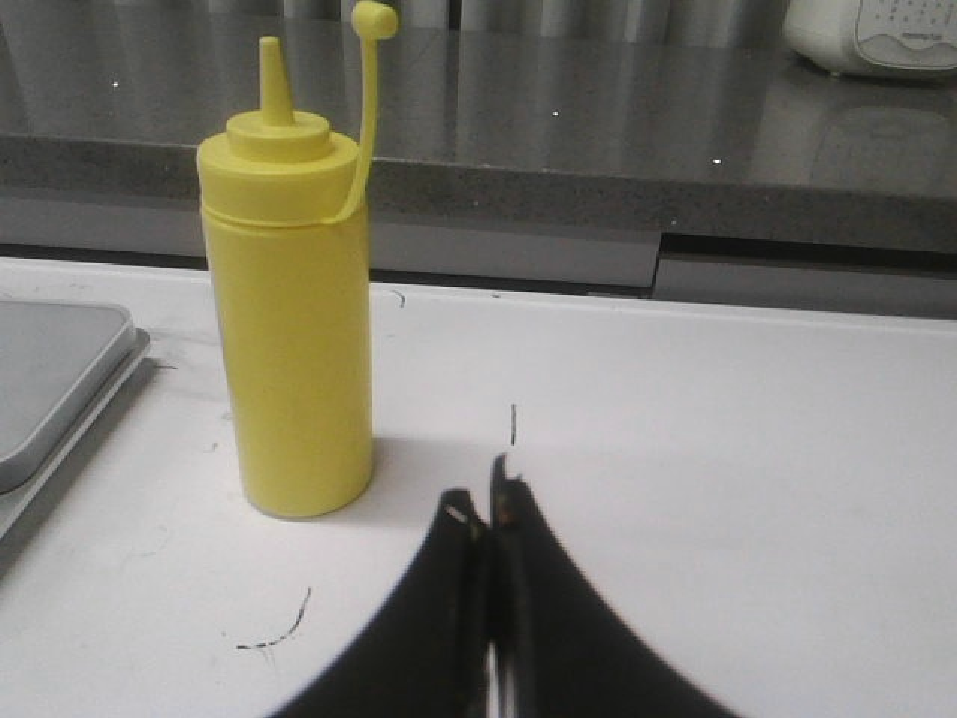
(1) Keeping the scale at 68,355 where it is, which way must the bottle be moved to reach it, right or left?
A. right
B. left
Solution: B.
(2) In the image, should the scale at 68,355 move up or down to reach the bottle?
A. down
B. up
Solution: B.
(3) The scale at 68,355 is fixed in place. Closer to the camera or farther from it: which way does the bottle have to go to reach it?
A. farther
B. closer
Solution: A.
